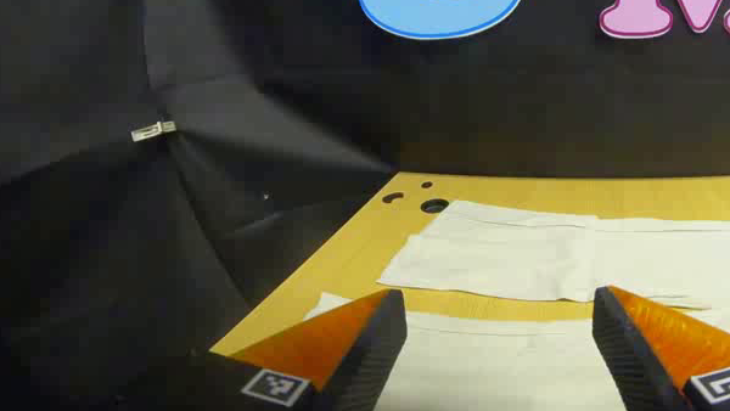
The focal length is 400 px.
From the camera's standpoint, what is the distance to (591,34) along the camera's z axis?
0.45 meters

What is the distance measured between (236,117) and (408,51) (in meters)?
0.44

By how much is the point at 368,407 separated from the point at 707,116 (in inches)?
26.66

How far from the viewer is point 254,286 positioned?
3.283 feet

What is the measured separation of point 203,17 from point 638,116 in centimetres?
92.3

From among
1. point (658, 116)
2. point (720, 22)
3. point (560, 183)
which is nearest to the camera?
point (720, 22)

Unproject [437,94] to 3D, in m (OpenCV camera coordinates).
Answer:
(0.125, -0.224, 0.657)

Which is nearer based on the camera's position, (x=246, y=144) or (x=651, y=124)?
(x=651, y=124)

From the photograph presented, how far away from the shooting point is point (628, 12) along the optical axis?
1.300ft

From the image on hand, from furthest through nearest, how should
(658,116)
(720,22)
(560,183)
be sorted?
(560,183), (658,116), (720,22)

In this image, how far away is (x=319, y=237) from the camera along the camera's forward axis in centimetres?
97.1

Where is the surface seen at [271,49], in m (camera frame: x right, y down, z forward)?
(-0.213, -0.345, 0.738)

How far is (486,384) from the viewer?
14.44 inches

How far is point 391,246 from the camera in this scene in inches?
26.29

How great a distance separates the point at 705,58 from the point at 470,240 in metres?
0.51

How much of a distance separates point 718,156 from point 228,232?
107.5 cm

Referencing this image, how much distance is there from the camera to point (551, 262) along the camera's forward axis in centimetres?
51.2

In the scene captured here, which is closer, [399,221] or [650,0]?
[650,0]

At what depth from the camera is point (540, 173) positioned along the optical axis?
0.69 meters

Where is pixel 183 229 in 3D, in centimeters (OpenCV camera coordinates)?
(-44.5, 8.7, 87.2)

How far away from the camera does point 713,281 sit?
1.196 ft

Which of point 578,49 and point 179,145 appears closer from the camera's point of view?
point 578,49

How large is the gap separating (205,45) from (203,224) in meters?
0.46
